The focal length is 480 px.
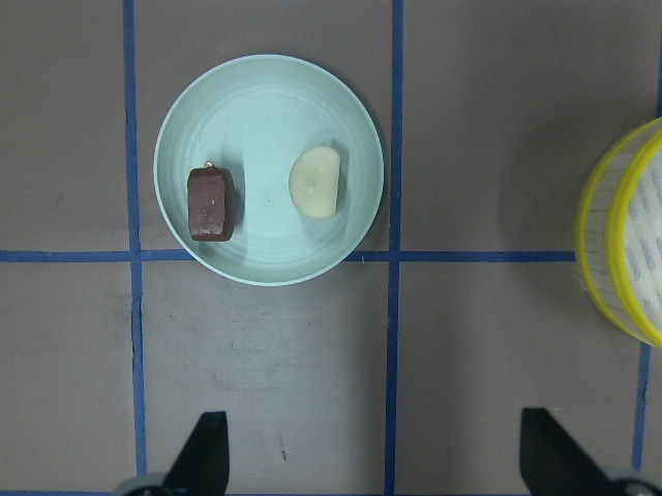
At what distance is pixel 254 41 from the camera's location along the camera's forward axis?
433mm

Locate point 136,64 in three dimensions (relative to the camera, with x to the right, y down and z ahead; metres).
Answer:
(-0.182, -0.167, 0.435)

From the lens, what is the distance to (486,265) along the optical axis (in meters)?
0.450

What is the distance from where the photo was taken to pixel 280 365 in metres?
0.459

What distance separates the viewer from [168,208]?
1.406ft

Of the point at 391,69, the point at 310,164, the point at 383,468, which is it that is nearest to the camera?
the point at 310,164

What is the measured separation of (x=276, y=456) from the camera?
467mm

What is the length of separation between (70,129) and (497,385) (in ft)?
1.535

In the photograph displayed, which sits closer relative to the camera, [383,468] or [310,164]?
[310,164]

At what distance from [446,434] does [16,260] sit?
444mm

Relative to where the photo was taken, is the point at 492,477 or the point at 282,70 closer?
the point at 282,70

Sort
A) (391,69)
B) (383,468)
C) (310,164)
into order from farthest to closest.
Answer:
(383,468), (391,69), (310,164)

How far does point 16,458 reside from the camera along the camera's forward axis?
46.9 cm

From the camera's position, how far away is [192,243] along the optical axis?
1.426ft

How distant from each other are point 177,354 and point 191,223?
0.446 ft

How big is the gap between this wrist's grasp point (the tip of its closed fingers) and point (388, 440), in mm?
334

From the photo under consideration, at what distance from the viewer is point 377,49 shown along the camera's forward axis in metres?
0.433

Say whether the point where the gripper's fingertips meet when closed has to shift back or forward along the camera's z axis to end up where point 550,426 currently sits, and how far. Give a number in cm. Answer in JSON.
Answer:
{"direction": "back", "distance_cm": 2.9}

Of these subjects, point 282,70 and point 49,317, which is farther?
point 49,317

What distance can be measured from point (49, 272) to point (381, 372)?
12.98 inches

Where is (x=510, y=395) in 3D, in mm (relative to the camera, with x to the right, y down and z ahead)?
(169, 143, 461)

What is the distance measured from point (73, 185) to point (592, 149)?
1.579ft

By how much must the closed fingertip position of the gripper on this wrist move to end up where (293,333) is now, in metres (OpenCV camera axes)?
(-0.052, 0.024, 0.296)

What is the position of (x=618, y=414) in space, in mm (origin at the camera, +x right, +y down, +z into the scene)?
(275, 163, 463)

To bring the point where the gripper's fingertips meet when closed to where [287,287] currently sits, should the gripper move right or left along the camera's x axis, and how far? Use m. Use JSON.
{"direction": "left", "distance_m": 0.058}

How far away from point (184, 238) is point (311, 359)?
16.4 cm

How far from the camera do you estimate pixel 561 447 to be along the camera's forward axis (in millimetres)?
121
